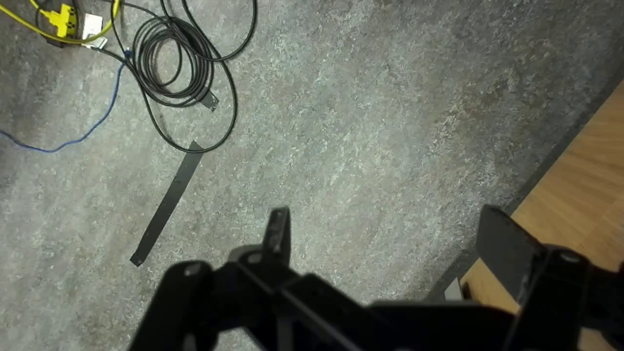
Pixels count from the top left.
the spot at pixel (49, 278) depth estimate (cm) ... 134.6
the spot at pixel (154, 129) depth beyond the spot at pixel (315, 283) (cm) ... 99.1
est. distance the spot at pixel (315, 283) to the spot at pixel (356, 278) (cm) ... 92.6
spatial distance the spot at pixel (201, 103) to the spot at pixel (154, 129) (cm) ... 18.5
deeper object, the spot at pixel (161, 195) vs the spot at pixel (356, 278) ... spot at pixel (161, 195)
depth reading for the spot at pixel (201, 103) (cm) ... 102.3
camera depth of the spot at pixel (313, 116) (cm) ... 93.4
